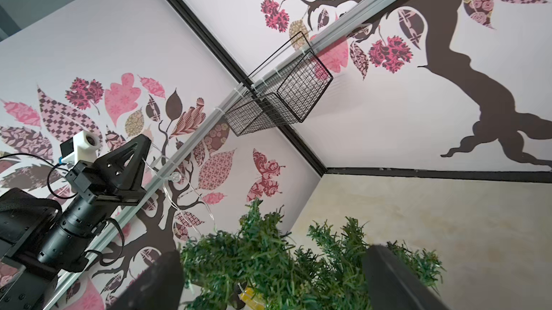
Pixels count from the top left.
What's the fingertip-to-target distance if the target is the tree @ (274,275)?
11.8 cm from the fingertips.
